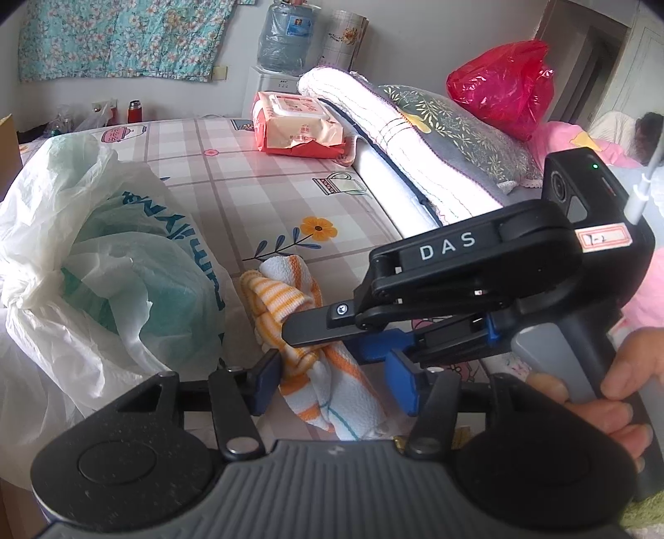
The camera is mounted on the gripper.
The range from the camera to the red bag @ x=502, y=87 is 0.506 meters.
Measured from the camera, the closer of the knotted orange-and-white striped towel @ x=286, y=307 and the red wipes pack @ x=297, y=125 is the knotted orange-and-white striped towel.
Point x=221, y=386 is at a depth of 0.088 meters.
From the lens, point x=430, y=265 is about 0.110 meters away.
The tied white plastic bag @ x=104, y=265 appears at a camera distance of 0.110 meters.
